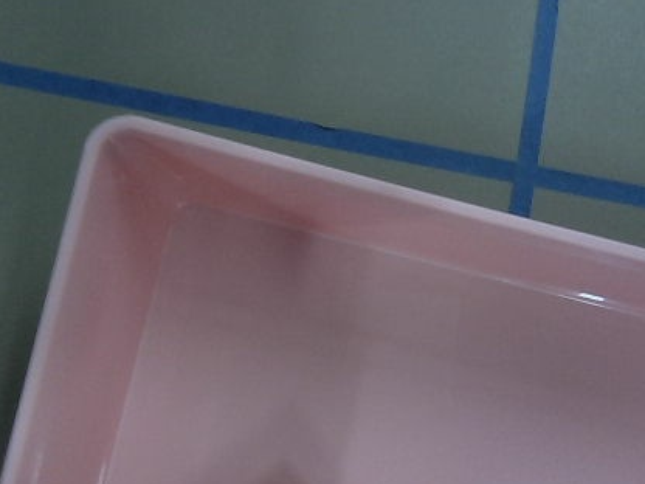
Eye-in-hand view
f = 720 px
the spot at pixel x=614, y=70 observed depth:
33.8 cm
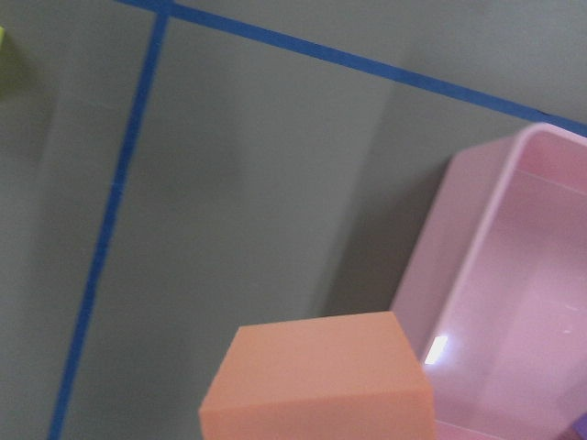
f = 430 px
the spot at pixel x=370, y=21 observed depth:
32.3 cm
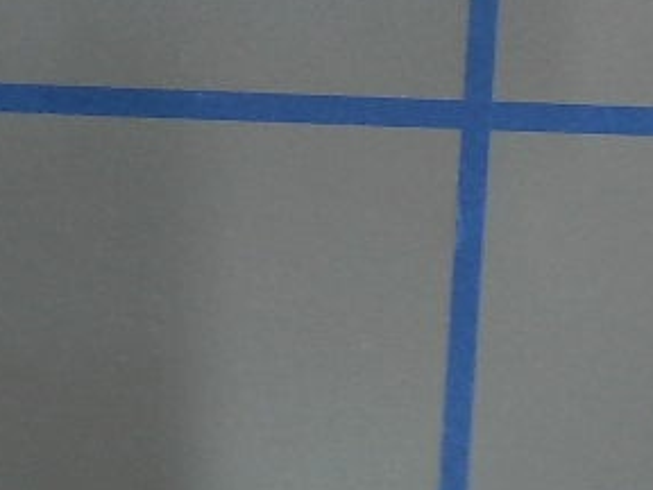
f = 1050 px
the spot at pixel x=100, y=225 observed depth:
35.9 cm
